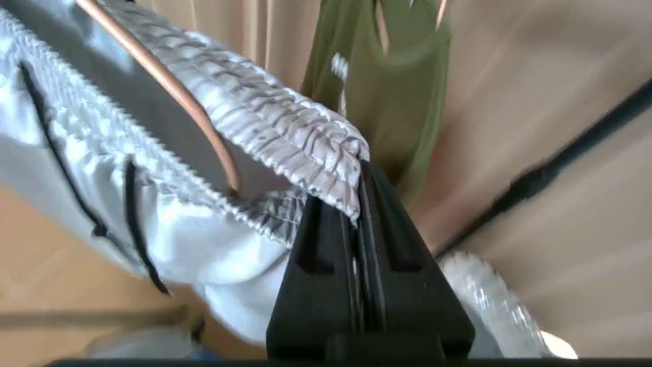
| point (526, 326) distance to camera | 0.695 m |
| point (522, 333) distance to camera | 0.709 m |
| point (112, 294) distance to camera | 0.944 m |
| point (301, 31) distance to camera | 0.730 m |
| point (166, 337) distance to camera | 0.752 m |
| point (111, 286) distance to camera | 0.952 m |
